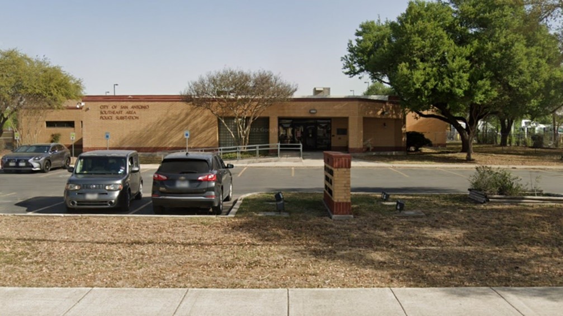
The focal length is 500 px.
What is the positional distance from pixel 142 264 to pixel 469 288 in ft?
14.7

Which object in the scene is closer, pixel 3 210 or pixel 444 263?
pixel 444 263

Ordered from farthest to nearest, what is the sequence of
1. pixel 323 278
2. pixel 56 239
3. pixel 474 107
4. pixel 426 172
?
pixel 474 107 > pixel 426 172 > pixel 56 239 > pixel 323 278

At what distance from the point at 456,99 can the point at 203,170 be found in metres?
21.6

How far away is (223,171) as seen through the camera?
13.1 m

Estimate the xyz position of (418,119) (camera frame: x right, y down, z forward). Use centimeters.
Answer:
(1235, -345, 4497)

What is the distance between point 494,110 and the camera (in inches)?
1369

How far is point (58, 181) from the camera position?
20.2 metres

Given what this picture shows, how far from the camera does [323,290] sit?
19.9 feet

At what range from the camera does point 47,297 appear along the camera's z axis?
5836 millimetres

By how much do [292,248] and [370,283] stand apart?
81.4 inches

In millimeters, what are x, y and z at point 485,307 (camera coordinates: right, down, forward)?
(2255, 1657, 5527)

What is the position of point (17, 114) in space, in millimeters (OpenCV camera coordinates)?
(-19032, -3165, 35969)

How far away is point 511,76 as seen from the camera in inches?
1156

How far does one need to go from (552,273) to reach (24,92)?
33711 millimetres

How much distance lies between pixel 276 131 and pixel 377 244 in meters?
27.3

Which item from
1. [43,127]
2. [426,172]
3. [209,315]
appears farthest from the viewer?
[43,127]

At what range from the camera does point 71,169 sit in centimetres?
1331

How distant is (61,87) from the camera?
3438cm

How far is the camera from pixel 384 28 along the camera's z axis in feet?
124

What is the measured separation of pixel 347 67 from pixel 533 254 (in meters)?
32.2

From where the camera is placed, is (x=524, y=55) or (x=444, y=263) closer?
(x=444, y=263)
